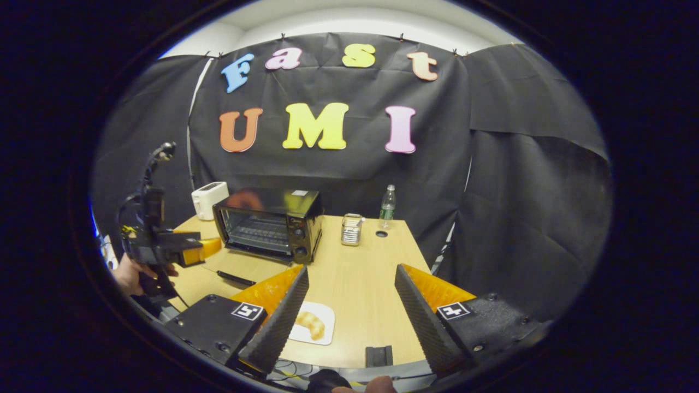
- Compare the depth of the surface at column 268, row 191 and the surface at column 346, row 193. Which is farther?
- the surface at column 346, row 193
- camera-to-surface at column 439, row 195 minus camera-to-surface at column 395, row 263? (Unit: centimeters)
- 41.4 cm
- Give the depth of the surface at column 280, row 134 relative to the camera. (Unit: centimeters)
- 86.3 cm
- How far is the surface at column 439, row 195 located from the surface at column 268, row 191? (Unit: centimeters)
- 93.1 cm
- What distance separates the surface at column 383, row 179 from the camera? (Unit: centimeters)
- 95.8 cm
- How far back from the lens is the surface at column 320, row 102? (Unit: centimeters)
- 82.8 cm
